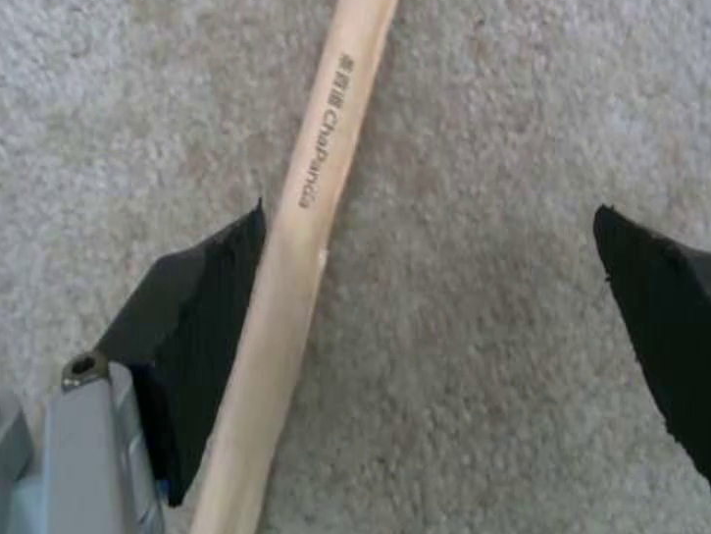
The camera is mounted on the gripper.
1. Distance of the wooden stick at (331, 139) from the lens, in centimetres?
Approximately 13.2 cm.
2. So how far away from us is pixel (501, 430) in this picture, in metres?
Estimated at 0.131 m.
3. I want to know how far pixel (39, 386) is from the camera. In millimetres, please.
Around 149 mm.
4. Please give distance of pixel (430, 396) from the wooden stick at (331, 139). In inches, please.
Just about 2.4 in.
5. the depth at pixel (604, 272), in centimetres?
Depth: 13.1 cm.
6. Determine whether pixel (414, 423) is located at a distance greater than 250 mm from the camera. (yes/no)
No
